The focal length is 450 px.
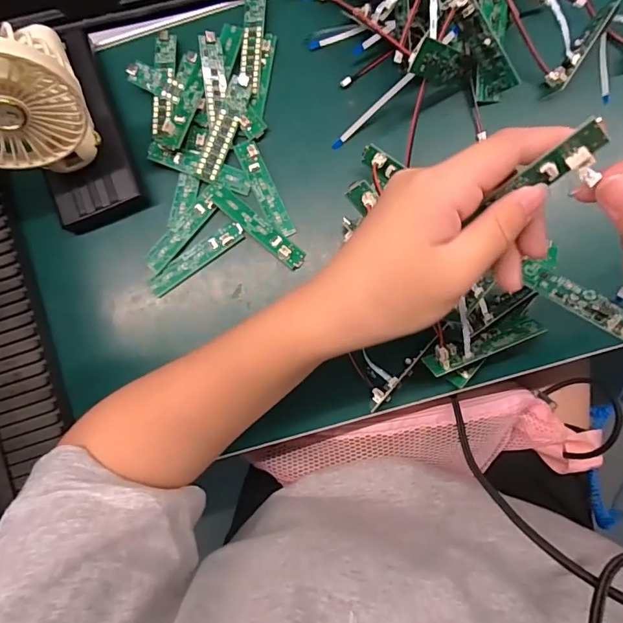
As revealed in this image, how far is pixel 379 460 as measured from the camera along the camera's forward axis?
1.245ft

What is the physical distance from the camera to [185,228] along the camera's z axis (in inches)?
13.96

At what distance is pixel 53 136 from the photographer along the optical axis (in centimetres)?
29.7

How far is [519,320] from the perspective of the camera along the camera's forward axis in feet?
1.040

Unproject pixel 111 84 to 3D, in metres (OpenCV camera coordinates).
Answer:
(-0.165, -0.187, 0.370)

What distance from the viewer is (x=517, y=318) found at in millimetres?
320

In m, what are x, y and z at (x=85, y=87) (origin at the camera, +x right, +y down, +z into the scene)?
(-0.174, -0.172, 0.345)

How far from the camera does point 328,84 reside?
36.0cm

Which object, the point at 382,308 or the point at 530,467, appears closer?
the point at 382,308

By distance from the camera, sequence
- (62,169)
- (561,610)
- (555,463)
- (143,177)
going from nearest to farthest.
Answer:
1. (561,610)
2. (62,169)
3. (143,177)
4. (555,463)

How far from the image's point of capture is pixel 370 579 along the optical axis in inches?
8.96

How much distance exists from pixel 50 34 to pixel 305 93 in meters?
0.193

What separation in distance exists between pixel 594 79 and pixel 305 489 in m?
0.384

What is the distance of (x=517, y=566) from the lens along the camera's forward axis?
0.267 metres

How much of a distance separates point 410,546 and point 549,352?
176mm

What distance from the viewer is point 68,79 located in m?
0.268

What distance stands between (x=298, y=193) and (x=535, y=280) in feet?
0.601

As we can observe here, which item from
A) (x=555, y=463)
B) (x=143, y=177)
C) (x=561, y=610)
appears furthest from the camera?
(x=555, y=463)

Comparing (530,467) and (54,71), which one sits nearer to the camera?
(54,71)

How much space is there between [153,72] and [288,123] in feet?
0.374

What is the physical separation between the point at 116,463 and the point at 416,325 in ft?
0.613

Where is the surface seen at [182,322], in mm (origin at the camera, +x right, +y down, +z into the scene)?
(-101, 8, 353)

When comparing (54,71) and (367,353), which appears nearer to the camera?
(54,71)
